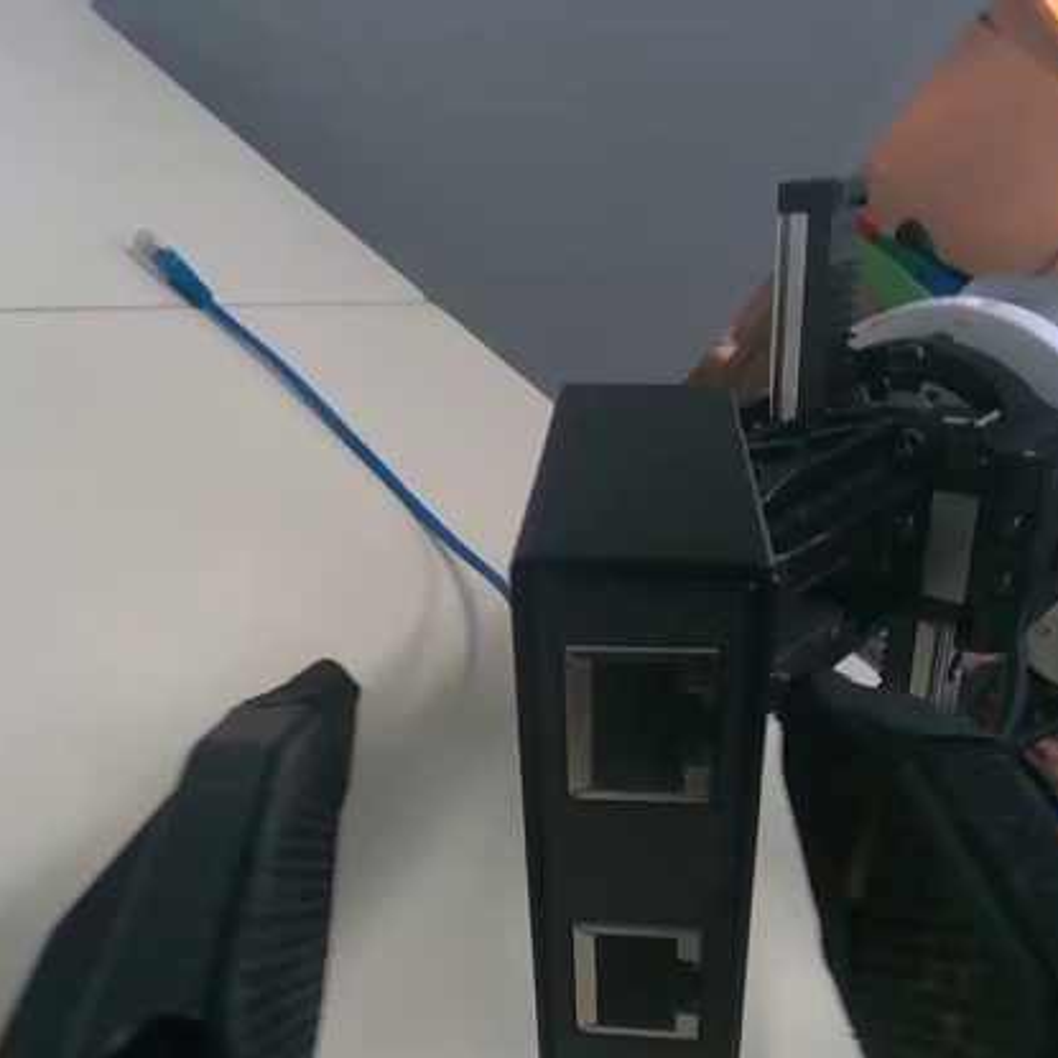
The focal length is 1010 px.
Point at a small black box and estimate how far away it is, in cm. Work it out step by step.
Position in the image: (646, 559)
Edge pixels: (521, 736), (763, 736)
Span in the image = 763 - 521 = 242 px
Real span ~ 2.2 cm
Depth = focal length * real span / span in the image = 1010 * 2.2 / 242 = 9.2 cm
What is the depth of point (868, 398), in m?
0.177
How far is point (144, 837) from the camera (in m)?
0.069
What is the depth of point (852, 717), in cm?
8.8
